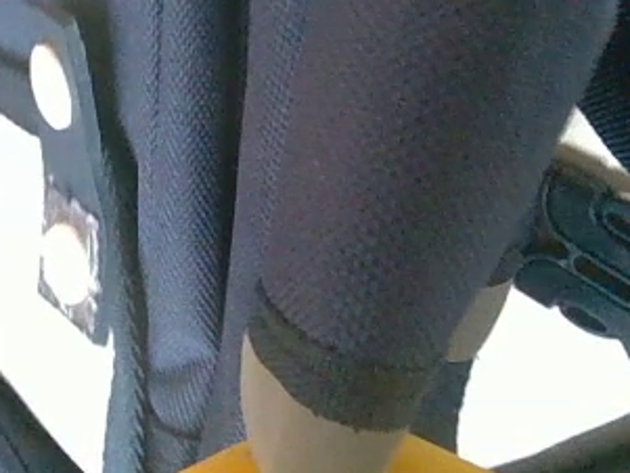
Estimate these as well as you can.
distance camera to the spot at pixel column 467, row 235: 62 mm.
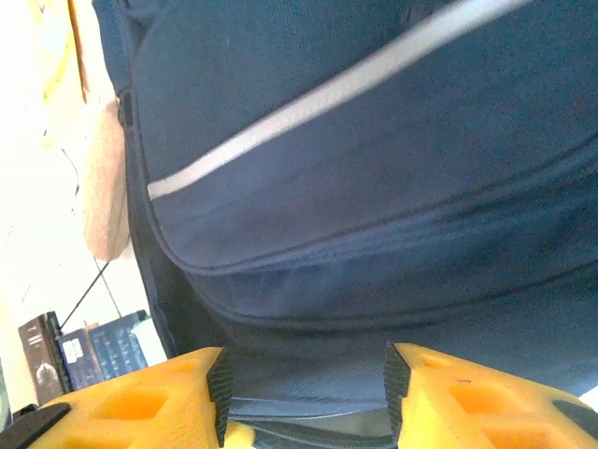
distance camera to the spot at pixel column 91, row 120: 400 mm.
